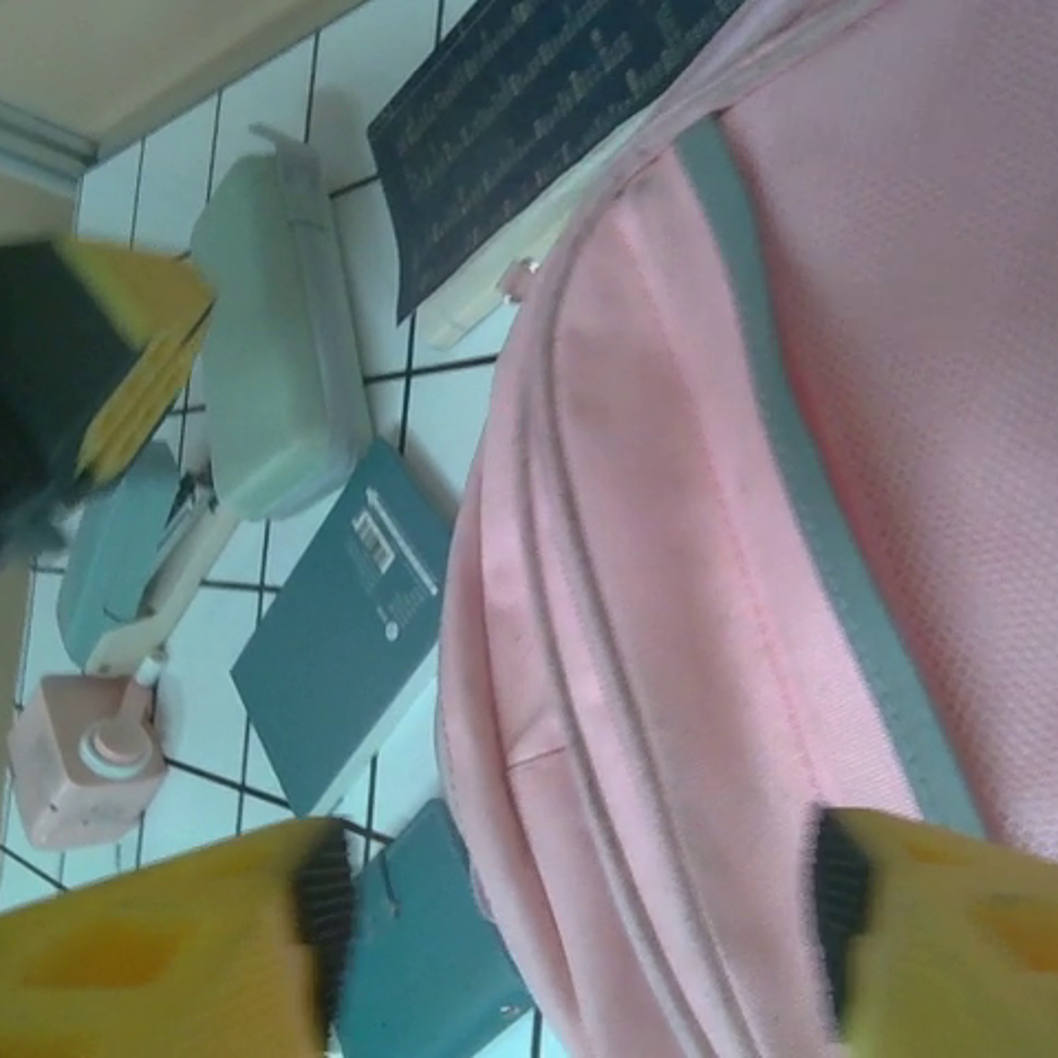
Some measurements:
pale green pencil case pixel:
(274,333)
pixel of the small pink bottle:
(76,761)
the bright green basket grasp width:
no bright green basket in this image
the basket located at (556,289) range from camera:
not found
